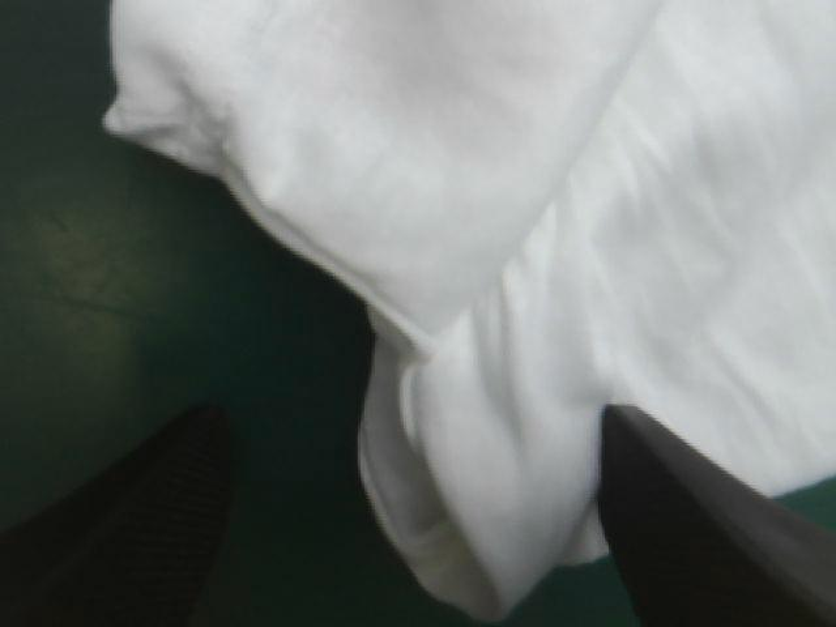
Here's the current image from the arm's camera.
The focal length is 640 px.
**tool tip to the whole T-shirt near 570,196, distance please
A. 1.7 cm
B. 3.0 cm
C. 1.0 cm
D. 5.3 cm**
D. 5.3 cm

